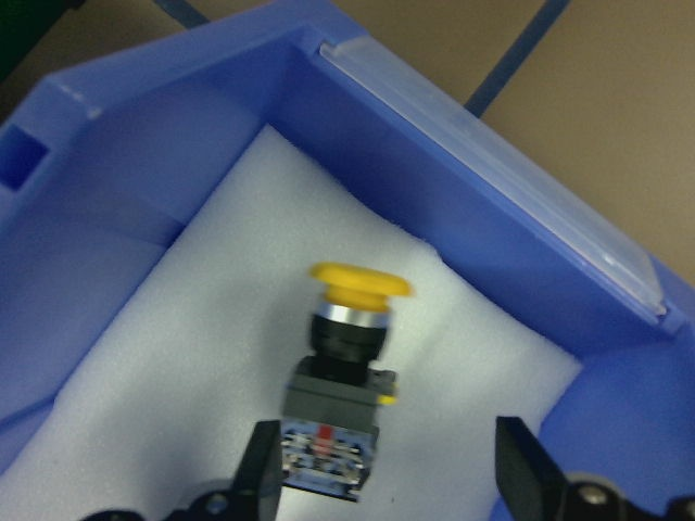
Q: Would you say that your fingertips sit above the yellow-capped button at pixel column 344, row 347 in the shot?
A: no
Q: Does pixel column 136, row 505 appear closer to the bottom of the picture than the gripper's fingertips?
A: yes
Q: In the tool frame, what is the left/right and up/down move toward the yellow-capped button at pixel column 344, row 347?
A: left by 0.014m, then up by 0.025m
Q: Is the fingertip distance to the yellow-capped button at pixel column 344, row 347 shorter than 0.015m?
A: no
